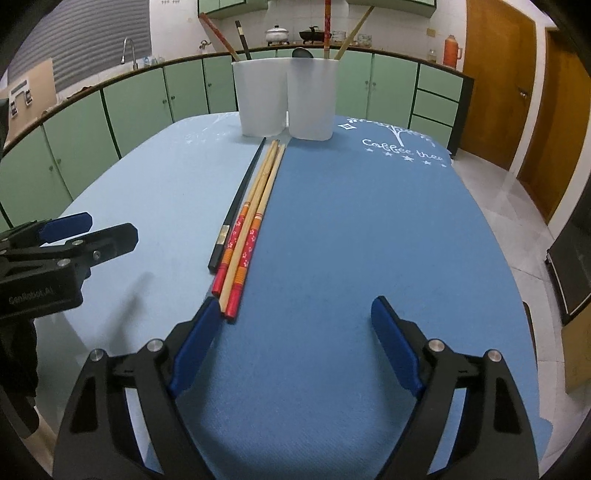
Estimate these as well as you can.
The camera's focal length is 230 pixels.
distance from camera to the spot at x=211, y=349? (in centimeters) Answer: Roughly 10.7 cm
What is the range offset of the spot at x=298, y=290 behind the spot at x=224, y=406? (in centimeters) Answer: Roughly 4.9 cm
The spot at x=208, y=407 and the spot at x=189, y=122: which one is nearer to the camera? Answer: The spot at x=208, y=407
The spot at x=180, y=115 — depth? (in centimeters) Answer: Roughly 136.7 cm
